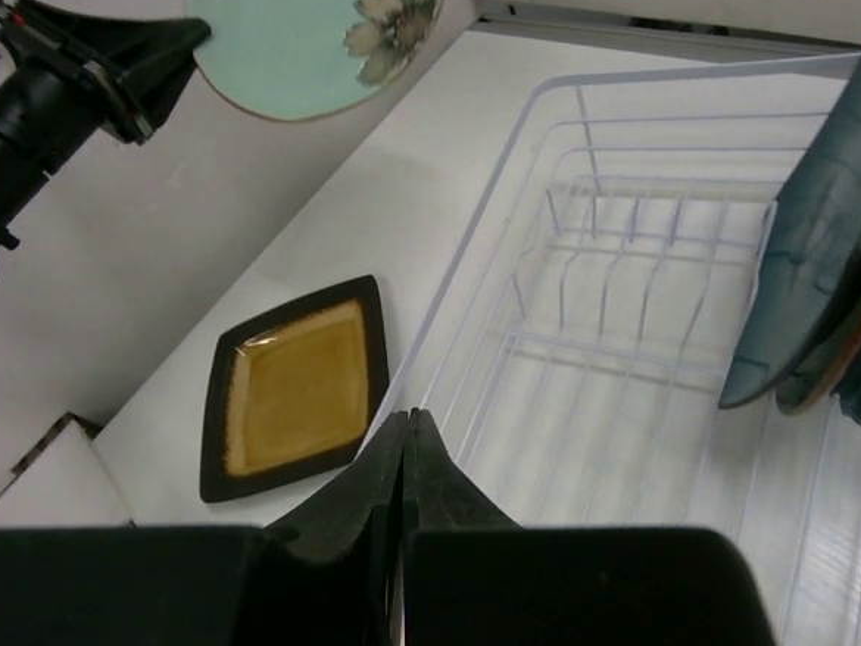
Question: Euclidean distance to the gripper's fingertips: which is larger, that of the rack at [580, 333] or that of the square plate at [299, 380]? Name the object.
Answer: square plate

Question: Is the pale green plate at [292, 56] located at a straight-line distance greater than 48 cm from the gripper's fingertips?
Answer: Nope.

